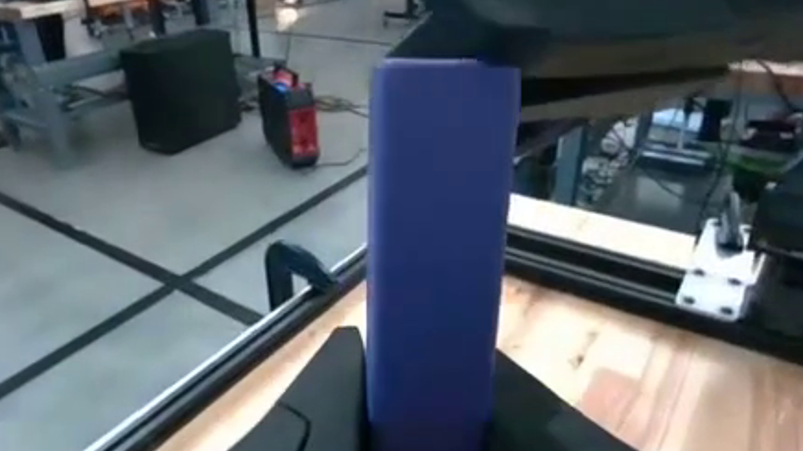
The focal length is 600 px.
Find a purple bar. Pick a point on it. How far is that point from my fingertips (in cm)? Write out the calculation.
Where the fingertips would meet: pixel (403, 362), depth ≈ 11.0 cm
Purple bar: pixel (444, 111), depth ≈ 6.5 cm
Ahead = object depth - fingertip depth = 6.5 - 11.0 = -4.5 cm
Right of the fingertips ≈ 0.0 cm
Down from the fingertips ≈ -3.5 cm
Total distance = √(ahead² + right² + down²) = √((-4.5)² + 0.0² + (-3.5)²) = 5.7 cm
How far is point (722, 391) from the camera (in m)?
0.480
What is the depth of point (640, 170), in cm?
243.0
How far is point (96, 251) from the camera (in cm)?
257.3
